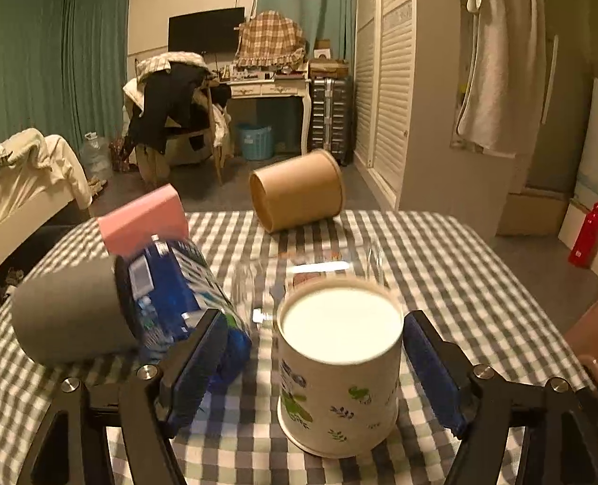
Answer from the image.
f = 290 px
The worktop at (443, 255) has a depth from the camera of 29.8 cm.
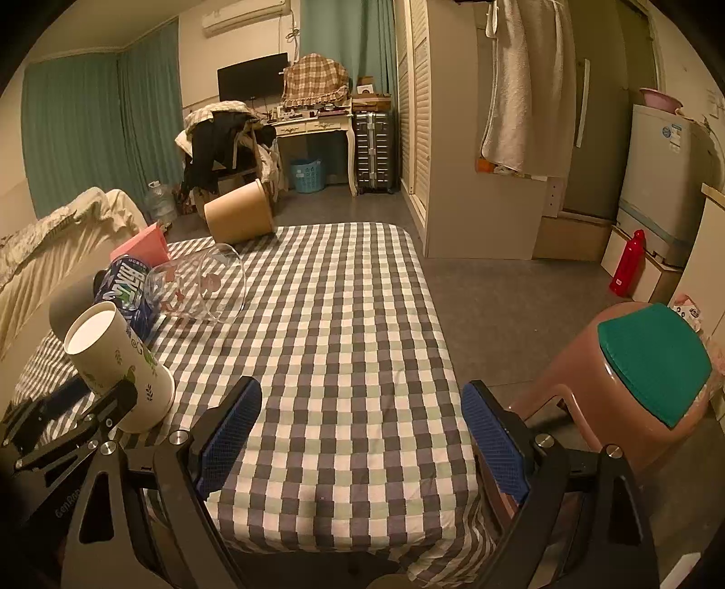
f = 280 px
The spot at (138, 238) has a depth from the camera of 31.3 cm.
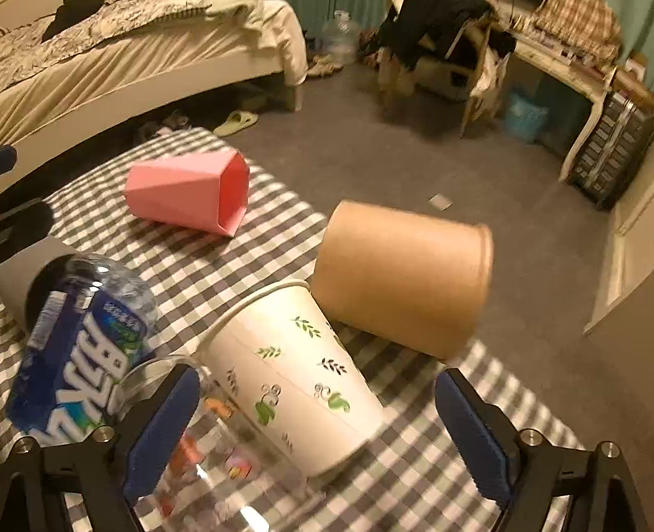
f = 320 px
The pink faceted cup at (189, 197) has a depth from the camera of 21.2 cm.
